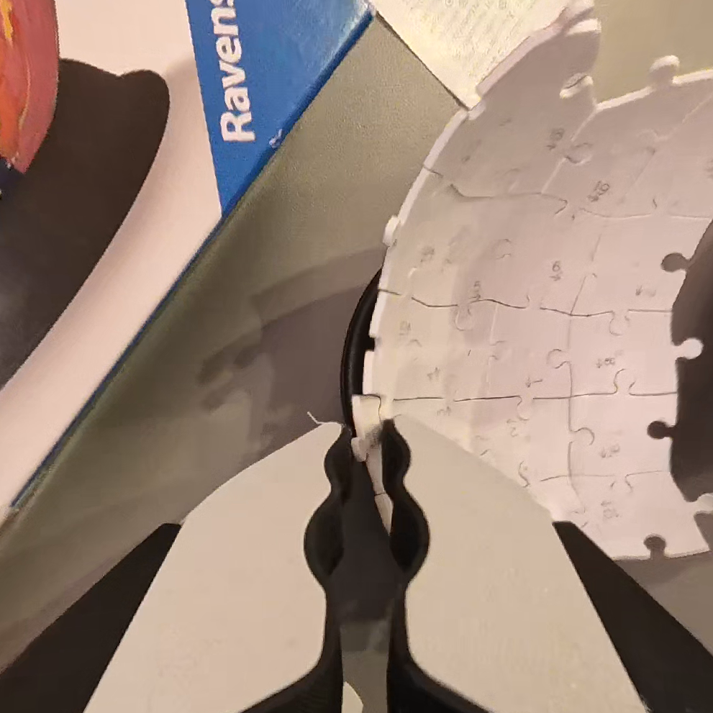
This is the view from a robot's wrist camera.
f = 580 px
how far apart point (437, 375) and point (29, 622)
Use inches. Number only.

4.6

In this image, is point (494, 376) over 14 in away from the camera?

No.

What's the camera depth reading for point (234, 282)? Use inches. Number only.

6.1

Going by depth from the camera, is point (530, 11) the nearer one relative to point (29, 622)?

No.

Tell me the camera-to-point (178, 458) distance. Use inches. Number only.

5.8

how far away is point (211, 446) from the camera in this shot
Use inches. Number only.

6.0

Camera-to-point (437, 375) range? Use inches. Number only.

5.8

